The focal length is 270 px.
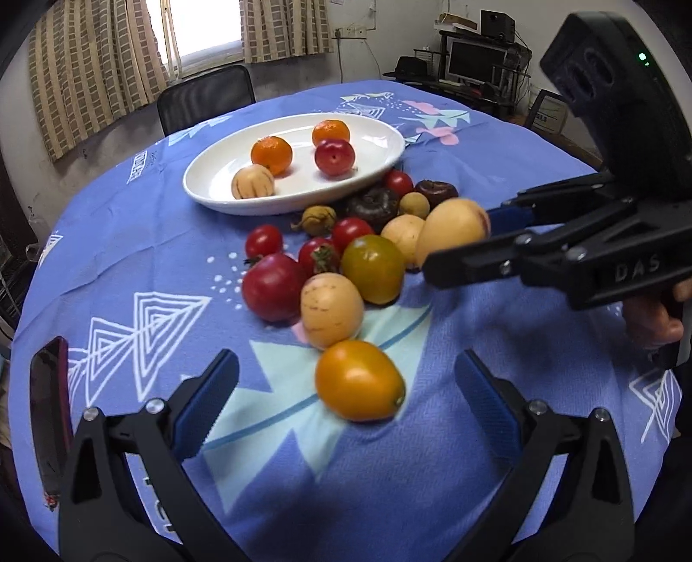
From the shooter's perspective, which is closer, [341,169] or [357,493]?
[357,493]

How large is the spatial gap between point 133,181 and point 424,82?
1471mm

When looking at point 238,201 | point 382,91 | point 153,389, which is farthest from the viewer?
point 382,91

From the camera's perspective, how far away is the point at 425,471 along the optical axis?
9.6 centimetres

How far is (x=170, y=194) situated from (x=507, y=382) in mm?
381

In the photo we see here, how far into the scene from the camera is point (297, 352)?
0.478ft

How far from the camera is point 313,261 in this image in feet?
0.516

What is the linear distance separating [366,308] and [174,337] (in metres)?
0.134

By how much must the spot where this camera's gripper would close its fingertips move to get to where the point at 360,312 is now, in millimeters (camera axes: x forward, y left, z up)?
(1, -7, 16)

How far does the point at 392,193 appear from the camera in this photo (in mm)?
212

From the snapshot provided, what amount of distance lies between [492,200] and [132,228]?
0.407 meters

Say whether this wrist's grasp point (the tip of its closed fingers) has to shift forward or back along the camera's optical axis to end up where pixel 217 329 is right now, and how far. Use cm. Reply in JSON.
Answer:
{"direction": "forward", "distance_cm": 2.7}

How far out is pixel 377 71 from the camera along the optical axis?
1.321 metres

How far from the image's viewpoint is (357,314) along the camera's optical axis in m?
0.129

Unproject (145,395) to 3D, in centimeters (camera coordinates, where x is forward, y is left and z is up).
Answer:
(11.9, 12.7, -7.6)

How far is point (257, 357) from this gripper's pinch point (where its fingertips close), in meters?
0.055

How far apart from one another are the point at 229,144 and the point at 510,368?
15.72 inches

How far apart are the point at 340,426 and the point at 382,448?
0.93 inches

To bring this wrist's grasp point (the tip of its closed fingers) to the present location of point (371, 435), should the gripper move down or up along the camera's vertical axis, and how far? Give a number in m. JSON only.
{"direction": "down", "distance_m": 0.043}

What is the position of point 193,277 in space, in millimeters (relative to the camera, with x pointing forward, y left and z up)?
(188, 122, -2)

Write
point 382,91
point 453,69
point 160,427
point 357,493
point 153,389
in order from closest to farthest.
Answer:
point 160,427 → point 357,493 → point 153,389 → point 382,91 → point 453,69

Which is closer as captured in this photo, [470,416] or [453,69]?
[470,416]

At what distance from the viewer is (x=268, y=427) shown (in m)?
0.114

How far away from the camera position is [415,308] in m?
0.158

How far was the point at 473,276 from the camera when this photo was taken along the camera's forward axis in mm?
101

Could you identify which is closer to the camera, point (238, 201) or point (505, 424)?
point (505, 424)

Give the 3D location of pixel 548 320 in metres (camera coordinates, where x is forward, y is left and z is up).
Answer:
(0.141, -0.138, -0.031)
